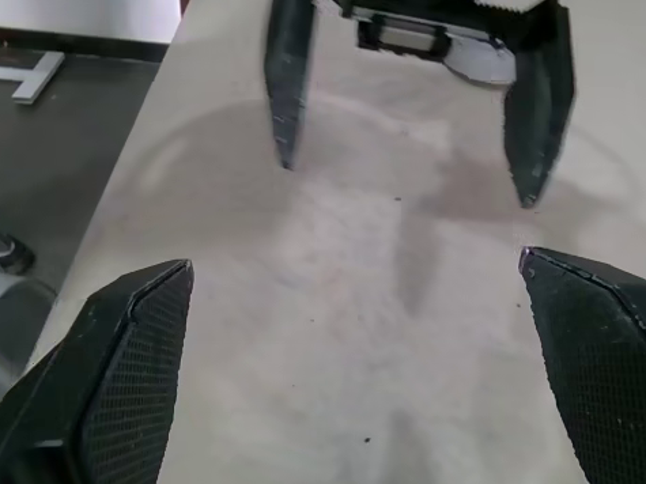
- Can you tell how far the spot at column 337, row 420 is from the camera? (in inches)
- Roughly 7.8 in from the viewpoint.
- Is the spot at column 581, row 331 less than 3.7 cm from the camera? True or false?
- false
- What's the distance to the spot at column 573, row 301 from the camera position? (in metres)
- Estimated at 0.087 m.
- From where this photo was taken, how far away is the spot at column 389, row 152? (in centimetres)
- Looks like 30.5 cm.
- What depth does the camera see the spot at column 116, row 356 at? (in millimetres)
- Roughly 67 mm from the viewpoint.
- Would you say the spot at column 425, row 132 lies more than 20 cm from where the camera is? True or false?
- true
